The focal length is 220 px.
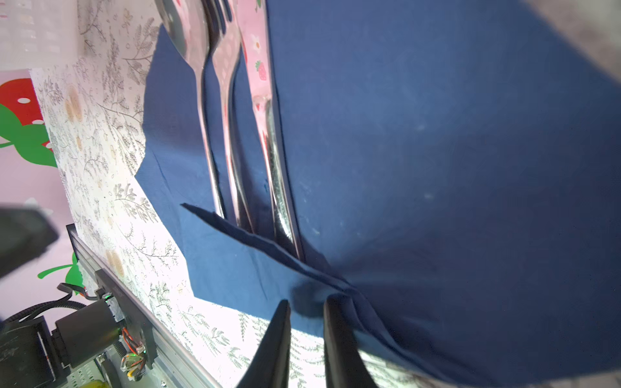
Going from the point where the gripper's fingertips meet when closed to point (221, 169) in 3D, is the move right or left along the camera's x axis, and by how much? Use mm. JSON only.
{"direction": "left", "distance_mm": 46}

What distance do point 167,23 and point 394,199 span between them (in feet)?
0.435

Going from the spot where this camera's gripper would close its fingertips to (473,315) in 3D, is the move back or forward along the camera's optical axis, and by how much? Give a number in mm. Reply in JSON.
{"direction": "back", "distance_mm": 30}

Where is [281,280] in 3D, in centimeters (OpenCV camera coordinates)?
(-1.2, 4.0, 10.1)

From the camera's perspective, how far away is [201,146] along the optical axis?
0.125m

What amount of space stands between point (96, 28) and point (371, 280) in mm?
271

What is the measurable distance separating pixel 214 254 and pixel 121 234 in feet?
0.752

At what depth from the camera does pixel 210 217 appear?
0.125 m

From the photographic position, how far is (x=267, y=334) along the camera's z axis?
7.3cm

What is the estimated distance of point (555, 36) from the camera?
0.149ft

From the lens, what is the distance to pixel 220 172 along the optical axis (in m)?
0.120

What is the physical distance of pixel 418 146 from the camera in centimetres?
6.4

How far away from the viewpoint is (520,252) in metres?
0.056

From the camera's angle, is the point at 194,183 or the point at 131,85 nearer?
the point at 194,183

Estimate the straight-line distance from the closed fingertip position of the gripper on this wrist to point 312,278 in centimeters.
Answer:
1.6

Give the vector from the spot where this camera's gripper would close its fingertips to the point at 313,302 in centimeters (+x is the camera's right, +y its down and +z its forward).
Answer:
(0.4, -0.4, 0.2)

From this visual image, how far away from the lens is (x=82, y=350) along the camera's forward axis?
281 millimetres

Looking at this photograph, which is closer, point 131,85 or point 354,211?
point 354,211

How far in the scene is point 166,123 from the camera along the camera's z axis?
0.468 ft

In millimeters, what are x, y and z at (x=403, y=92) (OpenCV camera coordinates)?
(28, -26, 63)

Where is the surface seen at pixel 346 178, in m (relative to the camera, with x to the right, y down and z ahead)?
(0.014, -0.004, 0.078)

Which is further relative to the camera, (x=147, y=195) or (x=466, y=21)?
(x=147, y=195)

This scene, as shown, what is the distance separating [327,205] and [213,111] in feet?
0.248

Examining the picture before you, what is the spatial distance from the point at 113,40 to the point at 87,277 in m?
0.539

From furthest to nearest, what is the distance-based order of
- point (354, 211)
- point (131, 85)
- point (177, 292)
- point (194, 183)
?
point (177, 292) → point (131, 85) → point (194, 183) → point (354, 211)

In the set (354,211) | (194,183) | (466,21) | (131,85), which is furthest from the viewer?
(131,85)

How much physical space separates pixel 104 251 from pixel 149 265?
7.43 inches
